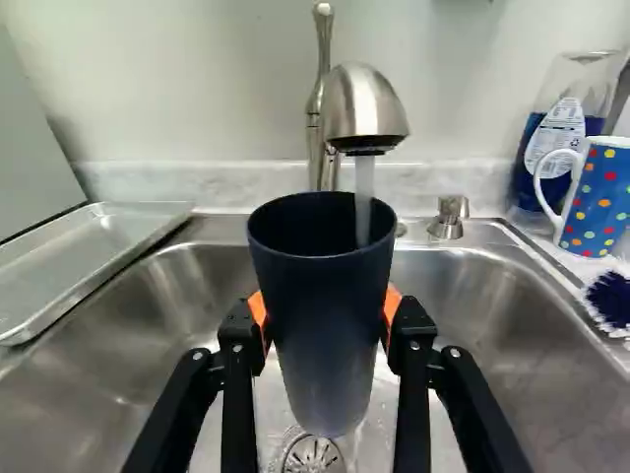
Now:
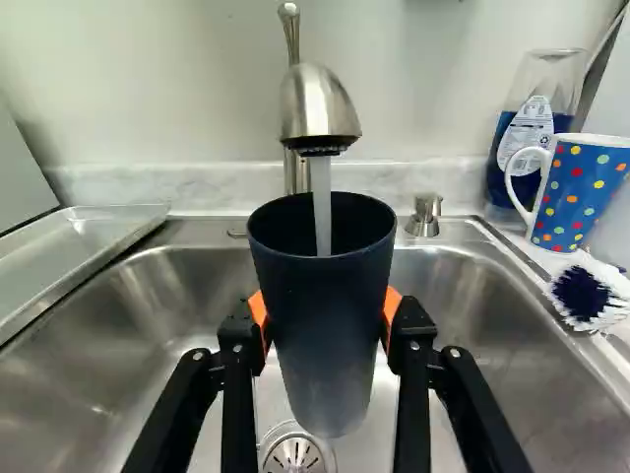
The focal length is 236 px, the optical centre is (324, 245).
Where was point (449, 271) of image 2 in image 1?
[474, 274]
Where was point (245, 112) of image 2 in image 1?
[270, 112]
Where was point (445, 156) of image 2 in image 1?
[470, 157]
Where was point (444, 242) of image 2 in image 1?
[468, 245]
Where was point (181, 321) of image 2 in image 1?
[204, 316]
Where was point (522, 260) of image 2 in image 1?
[551, 265]
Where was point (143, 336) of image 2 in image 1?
[167, 330]
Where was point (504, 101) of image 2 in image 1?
[533, 103]
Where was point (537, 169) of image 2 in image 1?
[567, 172]
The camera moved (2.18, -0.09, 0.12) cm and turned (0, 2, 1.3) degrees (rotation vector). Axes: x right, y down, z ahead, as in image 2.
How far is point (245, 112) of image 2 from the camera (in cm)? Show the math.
Same point in image 1: (270, 112)
Lens distortion: small
Corrected for the turn = (270, 112) rotated by (0, -2, -1.3) degrees = (258, 112)
Disparity in x = 258 - 245 = 13 px
Pixels from centre = 258 - 324 = -66 px
Depth = (focal length * move right - pixels from centre * move ahead) / disparity = (236 * 2.18 - (-66) * 0.12) / 13 = (514.48 - (-7.92)) / 13 = 522.4 / 13 = 40.2 cm
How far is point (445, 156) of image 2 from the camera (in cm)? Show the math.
Same point in image 1: (470, 157)
Lens distortion: small
Corrected for the turn = (470, 157) rotated by (0, -2, -1.3) degrees = (457, 156)
Disparity in x = 457 - 445 = 12 px
Pixels from centre = 457 - 324 = 133 px
Depth = (focal length * move right - pixels from centre * move ahead) / disparity = (236 * 2.18 - 133 * 0.12) / 12 = (514.48 - 15.96) / 12 = 498.52 / 12 = 41.5 cm
